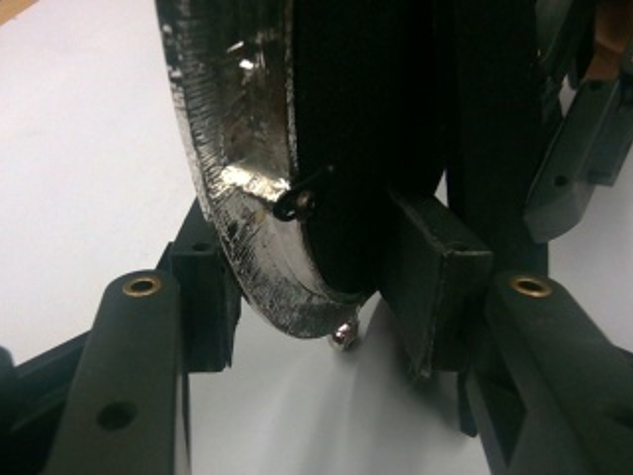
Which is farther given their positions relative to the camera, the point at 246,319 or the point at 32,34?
the point at 32,34

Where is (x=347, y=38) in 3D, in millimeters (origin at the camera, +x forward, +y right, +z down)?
(76, 5, -35)

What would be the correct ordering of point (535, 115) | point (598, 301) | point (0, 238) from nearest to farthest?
point (535, 115)
point (598, 301)
point (0, 238)

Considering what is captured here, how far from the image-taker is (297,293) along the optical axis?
0.10m

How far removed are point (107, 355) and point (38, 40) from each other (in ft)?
1.22

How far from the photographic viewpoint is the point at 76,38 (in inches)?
12.58

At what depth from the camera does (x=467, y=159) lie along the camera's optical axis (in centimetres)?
10.7

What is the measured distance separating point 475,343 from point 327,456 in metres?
0.07

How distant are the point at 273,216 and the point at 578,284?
136 millimetres

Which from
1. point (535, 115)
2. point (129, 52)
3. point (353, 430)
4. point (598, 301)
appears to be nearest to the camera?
point (535, 115)

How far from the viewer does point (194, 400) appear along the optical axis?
0.14m

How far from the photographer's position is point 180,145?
8.91 inches

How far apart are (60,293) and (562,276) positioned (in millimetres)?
197

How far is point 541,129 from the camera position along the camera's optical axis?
11.1cm

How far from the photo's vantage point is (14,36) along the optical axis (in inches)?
12.97

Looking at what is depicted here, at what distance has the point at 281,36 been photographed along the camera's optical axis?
0.212 feet

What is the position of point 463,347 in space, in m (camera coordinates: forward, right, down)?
(0.085, 0.028, 0.021)

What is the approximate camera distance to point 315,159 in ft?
0.26

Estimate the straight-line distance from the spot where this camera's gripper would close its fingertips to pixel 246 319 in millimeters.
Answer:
66

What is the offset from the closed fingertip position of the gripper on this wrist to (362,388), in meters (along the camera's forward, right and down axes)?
(0.034, 0.018, 0.054)

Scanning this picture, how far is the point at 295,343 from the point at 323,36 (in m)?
0.11

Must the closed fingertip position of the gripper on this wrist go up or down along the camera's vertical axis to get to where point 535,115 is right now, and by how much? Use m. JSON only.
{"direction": "up", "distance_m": 0.025}

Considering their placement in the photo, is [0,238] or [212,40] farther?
[0,238]

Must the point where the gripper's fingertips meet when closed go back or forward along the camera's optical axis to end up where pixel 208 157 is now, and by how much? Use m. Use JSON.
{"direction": "back", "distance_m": 0.039}

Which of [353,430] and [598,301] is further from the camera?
[598,301]

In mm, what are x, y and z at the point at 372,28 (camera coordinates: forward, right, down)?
(80, 10, -39)

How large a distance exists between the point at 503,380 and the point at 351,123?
2.11 inches
